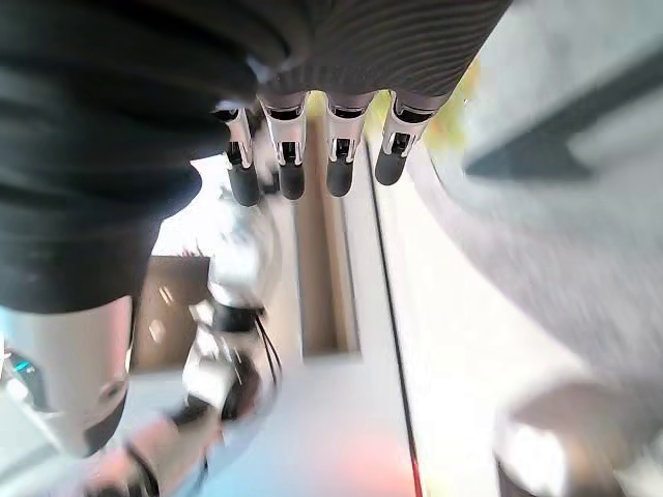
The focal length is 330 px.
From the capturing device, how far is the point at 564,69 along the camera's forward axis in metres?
0.534

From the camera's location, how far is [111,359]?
0.352 ft

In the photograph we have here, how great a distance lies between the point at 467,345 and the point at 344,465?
754mm

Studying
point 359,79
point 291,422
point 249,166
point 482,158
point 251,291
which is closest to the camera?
point 359,79

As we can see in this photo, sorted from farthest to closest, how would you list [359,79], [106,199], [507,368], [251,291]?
[507,368], [251,291], [359,79], [106,199]

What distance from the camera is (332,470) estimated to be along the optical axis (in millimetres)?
1402

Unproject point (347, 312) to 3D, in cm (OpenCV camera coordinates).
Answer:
(15.1, 22.9, 158.2)

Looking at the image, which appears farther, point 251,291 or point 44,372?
point 251,291

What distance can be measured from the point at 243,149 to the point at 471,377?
128.7 centimetres

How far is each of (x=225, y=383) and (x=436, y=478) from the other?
147.0 centimetres

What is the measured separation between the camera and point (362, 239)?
1681mm

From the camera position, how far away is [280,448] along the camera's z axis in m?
1.368

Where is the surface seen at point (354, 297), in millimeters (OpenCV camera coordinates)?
(189, 160, 1607)

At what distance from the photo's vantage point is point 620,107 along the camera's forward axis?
0.464 metres

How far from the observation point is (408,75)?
8.3 cm

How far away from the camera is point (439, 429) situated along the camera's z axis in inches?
54.02

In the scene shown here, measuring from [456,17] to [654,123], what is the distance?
1.948ft

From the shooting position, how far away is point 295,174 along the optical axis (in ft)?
0.579

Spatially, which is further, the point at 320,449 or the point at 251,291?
the point at 320,449

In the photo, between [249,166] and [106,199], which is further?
[249,166]

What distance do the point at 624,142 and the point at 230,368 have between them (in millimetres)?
642

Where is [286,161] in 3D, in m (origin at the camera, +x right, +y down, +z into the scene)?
(-0.015, -0.051, 0.158)

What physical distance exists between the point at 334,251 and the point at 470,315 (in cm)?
70.5
